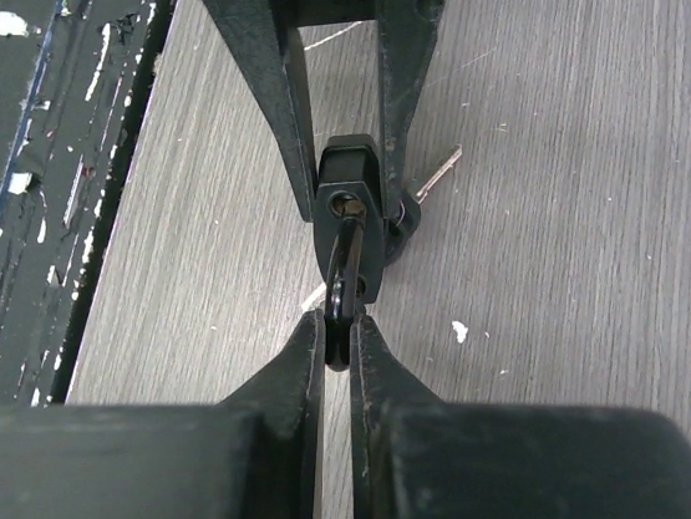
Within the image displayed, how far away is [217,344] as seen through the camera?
24.7cm

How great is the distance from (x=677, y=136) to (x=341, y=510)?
0.244 metres

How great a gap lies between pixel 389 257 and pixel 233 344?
0.295ft

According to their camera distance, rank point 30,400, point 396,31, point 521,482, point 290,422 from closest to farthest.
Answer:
point 521,482 → point 290,422 → point 396,31 → point 30,400

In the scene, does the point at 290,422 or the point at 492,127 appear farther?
the point at 492,127

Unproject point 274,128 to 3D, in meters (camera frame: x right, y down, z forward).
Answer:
(-0.023, -0.043, 0.162)

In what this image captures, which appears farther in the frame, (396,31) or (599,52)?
(599,52)

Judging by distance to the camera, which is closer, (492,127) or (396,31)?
(396,31)

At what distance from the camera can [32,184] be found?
0.902ft

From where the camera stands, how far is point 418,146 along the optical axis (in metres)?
0.253

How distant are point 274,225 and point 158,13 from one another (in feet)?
0.493

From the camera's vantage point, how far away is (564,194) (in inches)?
9.46

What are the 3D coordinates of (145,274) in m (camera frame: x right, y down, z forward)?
(-0.106, 0.008, 0.258)

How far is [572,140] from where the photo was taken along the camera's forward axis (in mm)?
245

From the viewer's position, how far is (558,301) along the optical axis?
0.760 feet

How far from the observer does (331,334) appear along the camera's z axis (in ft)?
0.440

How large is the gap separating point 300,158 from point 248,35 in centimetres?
4.3

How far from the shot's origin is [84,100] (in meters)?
0.281

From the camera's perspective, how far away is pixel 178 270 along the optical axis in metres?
0.257

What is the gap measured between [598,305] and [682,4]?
0.536 ft

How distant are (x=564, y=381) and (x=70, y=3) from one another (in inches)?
13.64

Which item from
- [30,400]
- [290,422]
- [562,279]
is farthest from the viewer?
[30,400]

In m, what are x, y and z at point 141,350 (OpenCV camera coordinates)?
(-0.106, 0.047, 0.251)
